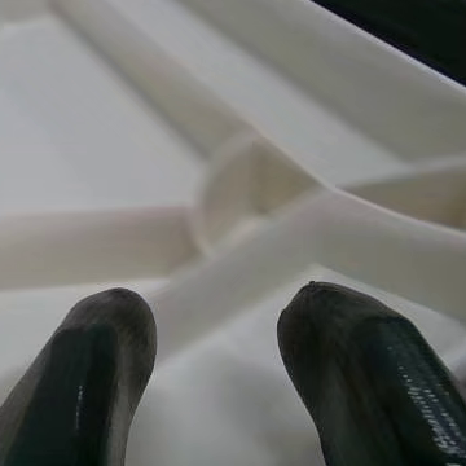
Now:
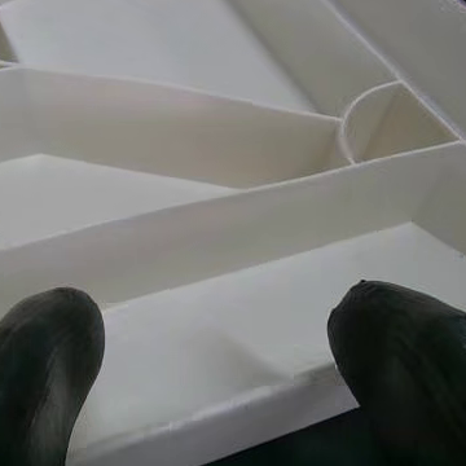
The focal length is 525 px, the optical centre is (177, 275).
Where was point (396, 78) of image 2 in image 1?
[255, 132]
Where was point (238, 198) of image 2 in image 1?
hidden
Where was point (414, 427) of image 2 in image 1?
on the gripper
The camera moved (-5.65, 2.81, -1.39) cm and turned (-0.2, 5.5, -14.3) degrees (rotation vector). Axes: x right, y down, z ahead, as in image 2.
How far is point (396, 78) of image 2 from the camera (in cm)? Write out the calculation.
Same point in image 1: (255, 132)
Lens distortion: small
Corrected for the turn = (255, 132) rotated by (0.2, -5.5, 14.3) degrees = (237, 149)
Shift in x = 237 - 396 = -159 px
Pixels from centre = 237 - 177 = 60 px
Depth = (focal length * move right - pixels from centre * move ahead) / shift = (525 * (-5.65) - 60 * (-1.39)) / (-159) = (-2966.25 - (-83.4)) / (-159) = -2882.85 / (-159) = 18.1 cm
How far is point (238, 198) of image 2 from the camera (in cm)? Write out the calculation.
Same point in image 1: hidden, so can't triangulate
Depth by eye ~ 14.8 cm
